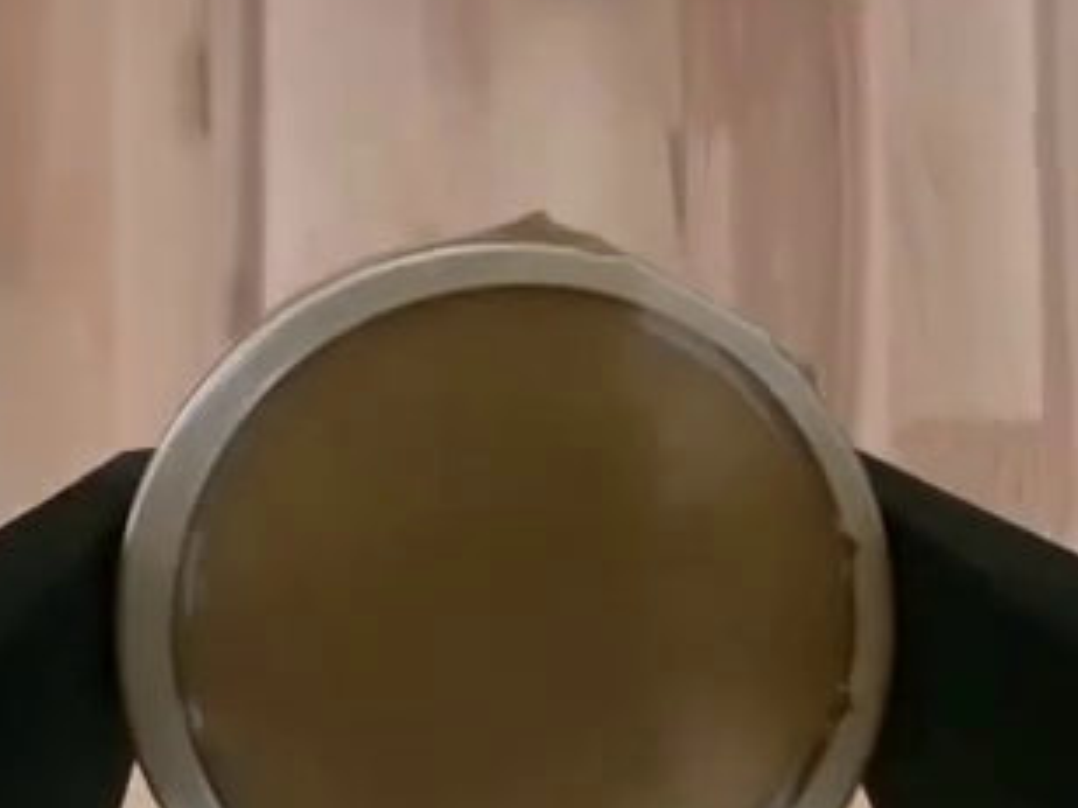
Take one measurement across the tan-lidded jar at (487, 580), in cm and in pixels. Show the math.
Physical span ~ 5.7 cm
Edge pixels: (120, 580), (890, 580)
Span in pixels = 890 - 120 = 770 px
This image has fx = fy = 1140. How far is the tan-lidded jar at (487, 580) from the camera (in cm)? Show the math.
Depth = focal length * physical span / span in pixels = 1140 * 5.7 / 770 = 8.4 cm
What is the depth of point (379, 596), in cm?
8.5
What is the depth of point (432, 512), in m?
0.085
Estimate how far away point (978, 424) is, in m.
0.322
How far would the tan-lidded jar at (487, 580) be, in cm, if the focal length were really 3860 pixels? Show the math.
Depth = focal length * physical span / span in pixels = 3860 * 5.7 / 770 = 28.6 cm
